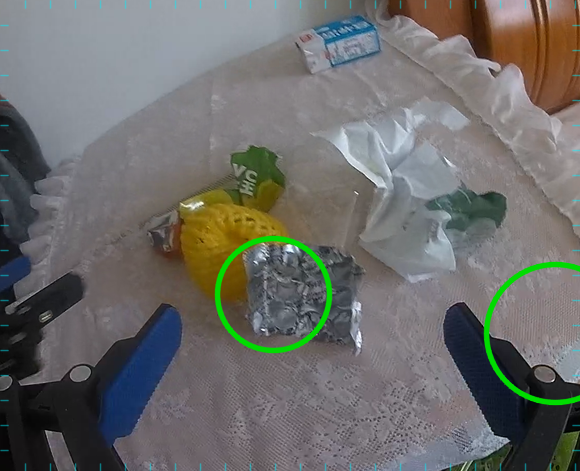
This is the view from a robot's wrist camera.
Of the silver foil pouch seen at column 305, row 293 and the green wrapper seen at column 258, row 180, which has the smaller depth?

That's the silver foil pouch.

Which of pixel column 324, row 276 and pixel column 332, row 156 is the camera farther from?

Looks like pixel column 332, row 156.

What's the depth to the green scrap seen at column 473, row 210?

7.5 inches from the camera.

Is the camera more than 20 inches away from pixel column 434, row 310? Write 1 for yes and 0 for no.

0

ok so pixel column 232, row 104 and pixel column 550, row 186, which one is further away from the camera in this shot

Pixel column 232, row 104 sits farther back.

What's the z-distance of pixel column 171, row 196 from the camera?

I'd say 13.6 inches.

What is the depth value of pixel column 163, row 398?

9.1 inches.

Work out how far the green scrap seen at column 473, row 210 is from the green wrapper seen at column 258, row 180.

About 7.2 inches, straight-line.

